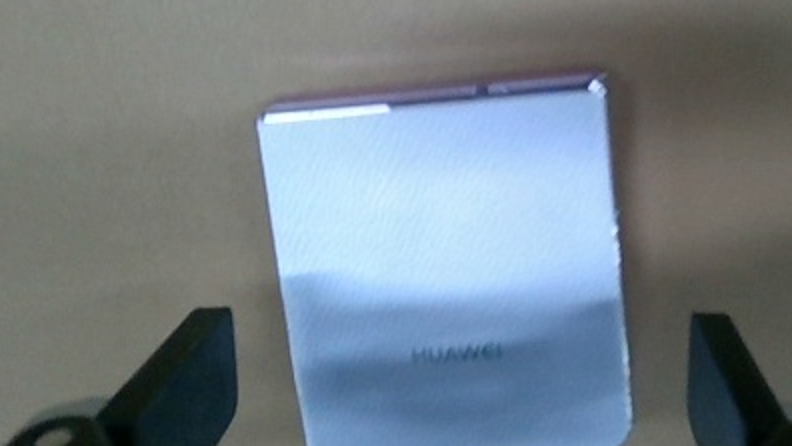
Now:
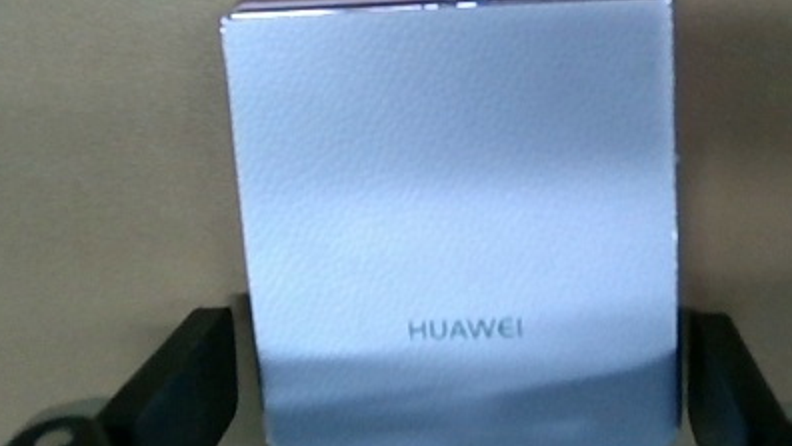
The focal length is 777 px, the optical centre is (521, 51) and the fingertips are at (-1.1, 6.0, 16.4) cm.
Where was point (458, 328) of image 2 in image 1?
[450, 353]
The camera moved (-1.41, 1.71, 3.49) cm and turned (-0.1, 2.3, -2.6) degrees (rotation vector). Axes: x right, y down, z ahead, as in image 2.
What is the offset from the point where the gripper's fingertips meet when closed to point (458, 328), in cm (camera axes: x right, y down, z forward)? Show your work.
Match in image 1: (450, 353)
Lens distortion: small
Corrected for the turn = (450, 353) rotated by (0.1, -2.3, 2.6) degrees = (405, 349)
Disparity in x = 405 − 458 = -53 px
Pixels from centre = 405 − 521 = -116 px
Depth = (focal length × move right − pixels from centre × move ahead) / disparity = (777 × (-1.41) − (-116) × 3.49) / (-53) = (-1095.57 − (-404.84)) / (-53) = -690.73 / (-53) = 13.0 cm
Right of the camera = (x − centre x) × depth / focal length = (458 − 521) × 13.0 / 777 = -1.1 cm
Down from the camera = (y − centre y) × depth / focal length = (328 − 51) × 13.0 / 777 = 4.6 cm
Offset = (right, down, depth) − fingertips = (-1.1, 4.6, 13.0) − (-1.1, 6.0, 16.4) = (0.0, -1.4, -3.4) cm
Would closing now pinch that exact spot? maybe
